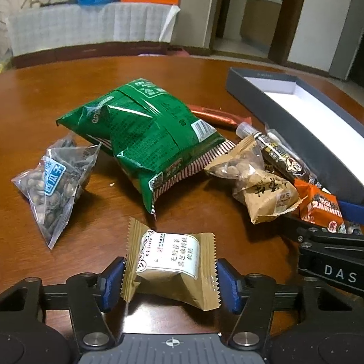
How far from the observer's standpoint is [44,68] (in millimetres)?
441

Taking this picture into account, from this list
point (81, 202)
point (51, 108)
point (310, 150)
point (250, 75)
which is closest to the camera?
point (81, 202)

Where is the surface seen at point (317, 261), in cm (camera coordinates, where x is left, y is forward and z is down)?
(-8.0, 12.9, 4.5)

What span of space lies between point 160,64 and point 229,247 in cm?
43.6

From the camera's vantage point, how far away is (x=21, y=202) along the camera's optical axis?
7.53 inches

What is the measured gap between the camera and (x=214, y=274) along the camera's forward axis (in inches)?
4.91

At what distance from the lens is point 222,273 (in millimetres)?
115

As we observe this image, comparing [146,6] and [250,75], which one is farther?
[146,6]

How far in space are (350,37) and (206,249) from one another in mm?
3808

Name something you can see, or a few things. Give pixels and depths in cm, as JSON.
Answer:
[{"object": "gold-wrapped cake", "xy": [171, 265], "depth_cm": 12.2}, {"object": "big green bag", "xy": [146, 139], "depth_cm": 19.1}]

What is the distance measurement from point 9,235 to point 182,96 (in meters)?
0.32

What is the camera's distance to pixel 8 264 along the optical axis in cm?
14.8

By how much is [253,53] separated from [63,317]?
3.28m

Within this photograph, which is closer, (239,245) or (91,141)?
(239,245)

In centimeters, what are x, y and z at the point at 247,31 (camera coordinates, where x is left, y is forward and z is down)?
(-96.0, 314.4, -221.1)

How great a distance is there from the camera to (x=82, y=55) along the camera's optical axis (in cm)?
161.4

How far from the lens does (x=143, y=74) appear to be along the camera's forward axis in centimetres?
44.3

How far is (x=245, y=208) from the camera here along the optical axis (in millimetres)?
219
